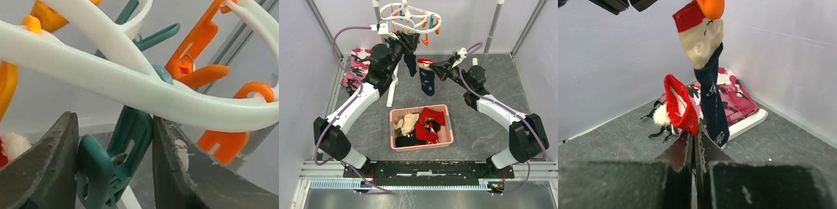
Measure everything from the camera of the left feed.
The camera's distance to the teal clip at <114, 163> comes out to 14.4 cm.
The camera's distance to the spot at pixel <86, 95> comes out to 73.7 cm.
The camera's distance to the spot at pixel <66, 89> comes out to 69.0 cm.
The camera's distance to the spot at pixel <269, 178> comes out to 82.5 cm.
